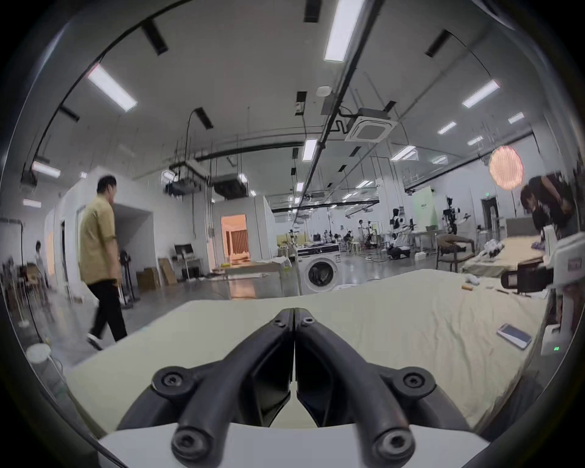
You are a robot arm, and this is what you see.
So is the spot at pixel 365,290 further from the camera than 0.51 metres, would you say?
yes
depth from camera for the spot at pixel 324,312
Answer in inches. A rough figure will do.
32 inches.
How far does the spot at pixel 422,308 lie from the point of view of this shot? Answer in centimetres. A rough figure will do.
Somewhere near 59 centimetres.
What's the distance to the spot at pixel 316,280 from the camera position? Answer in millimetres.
2361 millimetres, roughly.
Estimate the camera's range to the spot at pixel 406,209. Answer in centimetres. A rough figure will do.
I'd estimate 661 centimetres.
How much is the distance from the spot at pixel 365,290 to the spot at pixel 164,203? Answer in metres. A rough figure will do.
Looks like 6.45 metres.
